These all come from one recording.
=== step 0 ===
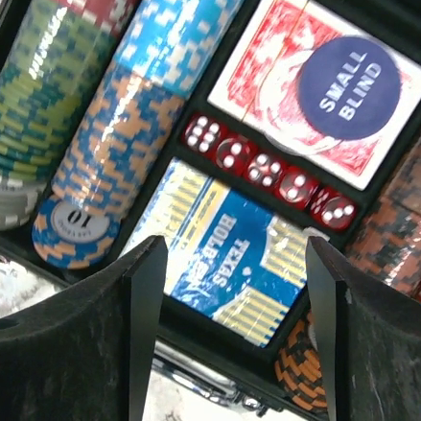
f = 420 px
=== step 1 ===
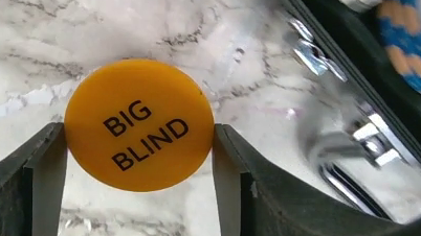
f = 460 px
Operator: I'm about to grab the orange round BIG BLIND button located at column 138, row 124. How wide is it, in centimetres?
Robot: 4.8cm.
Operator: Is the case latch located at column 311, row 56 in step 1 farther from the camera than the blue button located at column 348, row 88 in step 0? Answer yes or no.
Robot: No.
